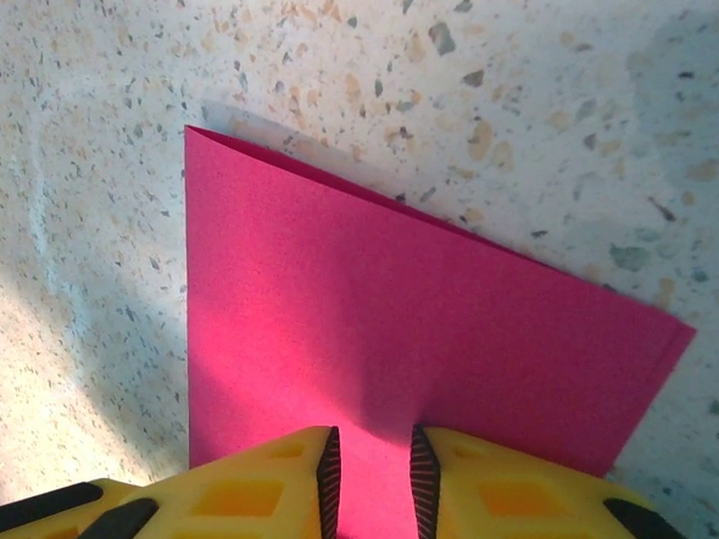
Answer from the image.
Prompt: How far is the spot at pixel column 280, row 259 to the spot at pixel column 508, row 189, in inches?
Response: 1.9 inches

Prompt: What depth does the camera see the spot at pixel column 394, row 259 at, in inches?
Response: 3.2 inches

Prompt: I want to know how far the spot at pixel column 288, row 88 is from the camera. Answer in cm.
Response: 8.8 centimetres

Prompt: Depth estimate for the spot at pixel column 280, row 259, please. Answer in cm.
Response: 9.7 centimetres

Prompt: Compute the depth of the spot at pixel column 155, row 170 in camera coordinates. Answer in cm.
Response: 11.9 centimetres

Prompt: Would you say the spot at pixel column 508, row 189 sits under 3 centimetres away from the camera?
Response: no

